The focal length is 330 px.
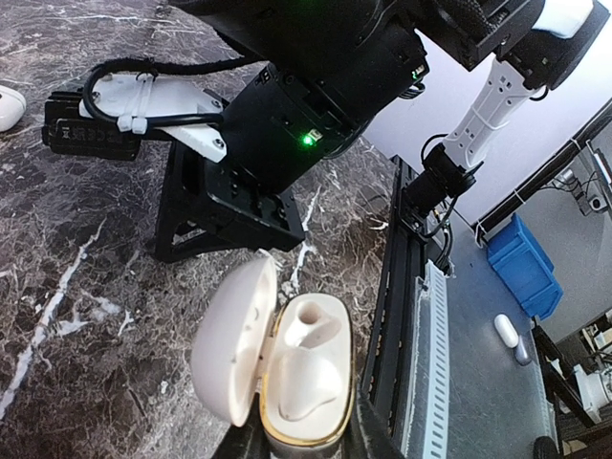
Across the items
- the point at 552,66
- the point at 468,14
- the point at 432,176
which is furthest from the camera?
the point at 432,176

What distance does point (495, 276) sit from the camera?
2.193 feet

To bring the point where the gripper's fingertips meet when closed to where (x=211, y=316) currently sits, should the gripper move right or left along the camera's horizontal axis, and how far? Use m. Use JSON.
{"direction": "left", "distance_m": 0.023}

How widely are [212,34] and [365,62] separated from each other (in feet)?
1.975

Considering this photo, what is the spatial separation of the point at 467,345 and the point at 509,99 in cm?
32.9

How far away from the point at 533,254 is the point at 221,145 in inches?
29.63

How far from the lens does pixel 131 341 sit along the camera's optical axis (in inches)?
6.82

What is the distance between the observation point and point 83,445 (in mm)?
119

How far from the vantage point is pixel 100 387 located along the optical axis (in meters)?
0.145

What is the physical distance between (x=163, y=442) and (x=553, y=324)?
57.71 inches

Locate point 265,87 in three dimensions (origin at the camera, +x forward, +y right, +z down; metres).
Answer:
(0.141, -0.015, -0.066)

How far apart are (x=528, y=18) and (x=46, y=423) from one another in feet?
1.015

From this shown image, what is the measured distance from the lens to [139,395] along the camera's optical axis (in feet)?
0.511

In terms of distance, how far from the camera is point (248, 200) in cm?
15.4

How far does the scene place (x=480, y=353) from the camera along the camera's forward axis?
405mm

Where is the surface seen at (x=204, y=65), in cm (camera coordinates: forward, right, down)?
(15.6, -5.1, -8.9)

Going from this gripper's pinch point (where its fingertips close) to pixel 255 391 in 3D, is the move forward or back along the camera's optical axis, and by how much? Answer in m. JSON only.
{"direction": "back", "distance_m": 0.018}

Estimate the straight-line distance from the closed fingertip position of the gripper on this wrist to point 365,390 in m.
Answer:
0.193

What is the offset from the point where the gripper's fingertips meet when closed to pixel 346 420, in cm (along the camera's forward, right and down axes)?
(-2.4, 0.9, -0.9)

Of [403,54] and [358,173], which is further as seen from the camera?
[358,173]

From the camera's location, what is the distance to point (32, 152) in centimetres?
19.7

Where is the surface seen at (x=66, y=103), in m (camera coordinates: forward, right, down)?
(0.112, -0.102, -0.056)

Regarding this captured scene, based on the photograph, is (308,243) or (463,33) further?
(308,243)

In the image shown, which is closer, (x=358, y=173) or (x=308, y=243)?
(x=308, y=243)

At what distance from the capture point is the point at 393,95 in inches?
5.42

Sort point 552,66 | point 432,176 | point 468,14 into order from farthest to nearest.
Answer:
1. point 432,176
2. point 552,66
3. point 468,14

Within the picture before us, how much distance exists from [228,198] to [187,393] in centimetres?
12.3
